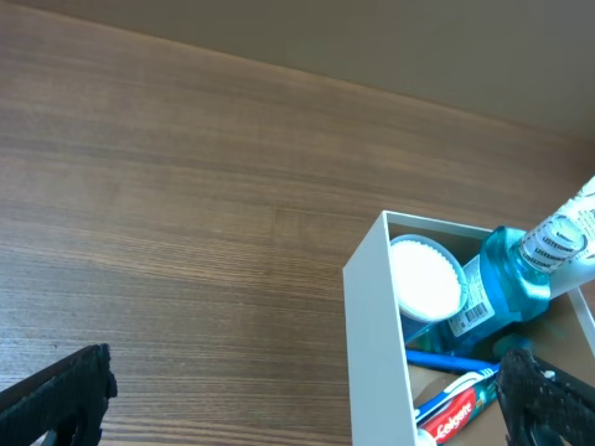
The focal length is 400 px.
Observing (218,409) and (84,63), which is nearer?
(218,409)

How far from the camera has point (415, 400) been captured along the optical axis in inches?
14.01

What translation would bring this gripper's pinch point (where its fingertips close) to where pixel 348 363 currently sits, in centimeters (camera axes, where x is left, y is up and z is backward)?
(-4.5, -9.3, -26.5)

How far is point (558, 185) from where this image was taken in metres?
0.62

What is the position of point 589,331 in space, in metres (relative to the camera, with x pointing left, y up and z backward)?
(-0.221, -0.082, -0.296)

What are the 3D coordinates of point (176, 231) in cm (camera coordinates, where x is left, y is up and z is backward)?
(11.9, -0.8, -40.0)

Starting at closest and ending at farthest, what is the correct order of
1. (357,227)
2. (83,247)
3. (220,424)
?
(220,424), (83,247), (357,227)

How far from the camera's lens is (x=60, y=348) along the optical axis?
312 millimetres

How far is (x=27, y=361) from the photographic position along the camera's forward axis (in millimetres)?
302

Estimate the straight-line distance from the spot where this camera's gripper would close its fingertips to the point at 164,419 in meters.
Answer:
0.26

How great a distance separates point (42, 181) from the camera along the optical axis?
1.294 ft

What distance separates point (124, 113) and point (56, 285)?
0.23 m

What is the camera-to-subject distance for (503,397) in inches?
3.60

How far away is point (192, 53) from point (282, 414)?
0.49 m

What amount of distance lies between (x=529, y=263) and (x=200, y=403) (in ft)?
0.91

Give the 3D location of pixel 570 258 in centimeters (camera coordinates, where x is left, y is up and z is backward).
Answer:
(-20.2, -2.6, -29.0)

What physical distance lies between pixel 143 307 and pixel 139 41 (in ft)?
1.32

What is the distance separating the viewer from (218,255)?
39.4 cm

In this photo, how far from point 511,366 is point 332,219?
0.37 m

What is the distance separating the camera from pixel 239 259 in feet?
1.31

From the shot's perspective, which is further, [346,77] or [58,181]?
[346,77]

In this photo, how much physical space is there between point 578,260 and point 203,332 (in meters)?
0.31

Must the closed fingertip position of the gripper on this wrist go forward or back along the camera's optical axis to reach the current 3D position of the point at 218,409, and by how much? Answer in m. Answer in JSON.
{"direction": "forward", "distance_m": 0.220}

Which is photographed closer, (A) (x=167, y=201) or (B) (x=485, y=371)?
(B) (x=485, y=371)

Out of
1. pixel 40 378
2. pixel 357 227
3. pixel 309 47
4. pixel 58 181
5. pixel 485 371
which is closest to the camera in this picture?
pixel 40 378

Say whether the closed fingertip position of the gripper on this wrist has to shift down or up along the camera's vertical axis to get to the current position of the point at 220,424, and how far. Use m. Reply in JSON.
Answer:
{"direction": "down", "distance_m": 0.121}

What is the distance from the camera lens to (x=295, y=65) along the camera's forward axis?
0.61 meters
